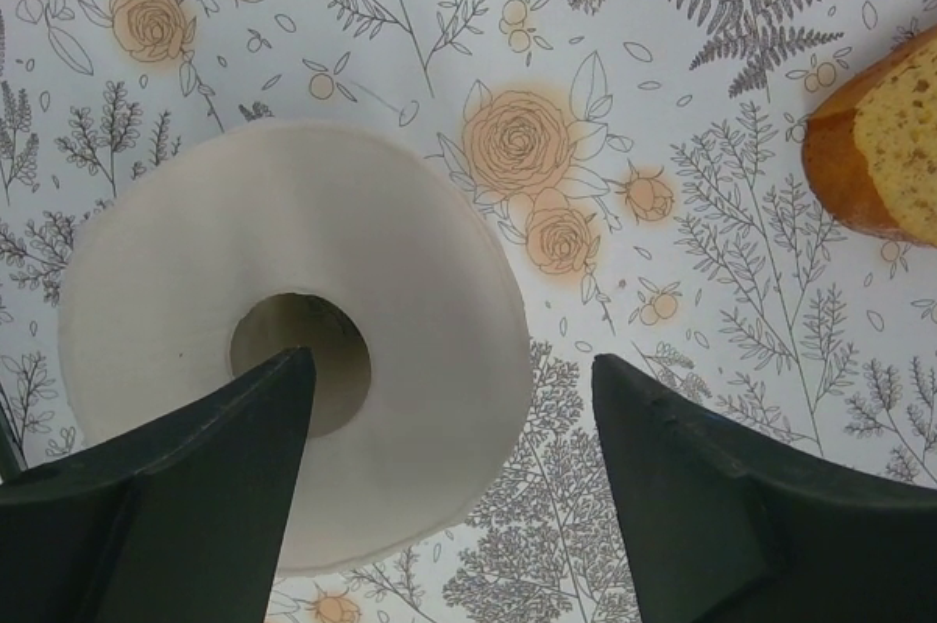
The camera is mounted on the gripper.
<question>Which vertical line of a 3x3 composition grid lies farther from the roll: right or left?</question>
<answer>right</answer>
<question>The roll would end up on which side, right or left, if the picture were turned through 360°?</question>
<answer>left</answer>
